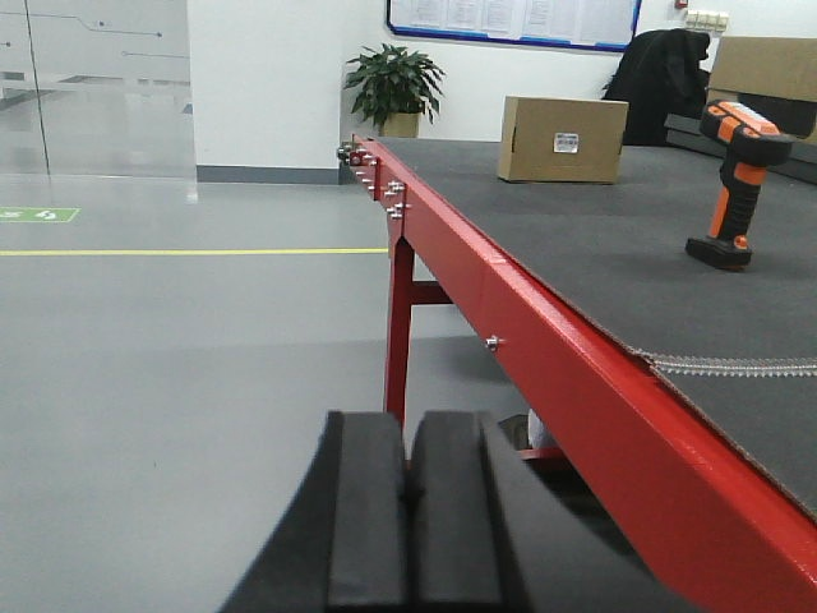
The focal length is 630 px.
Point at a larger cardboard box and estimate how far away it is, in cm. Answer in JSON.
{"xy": [557, 139], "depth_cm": 100.4}
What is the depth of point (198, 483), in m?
1.461
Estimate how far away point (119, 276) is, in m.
2.570
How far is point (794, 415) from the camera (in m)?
0.418
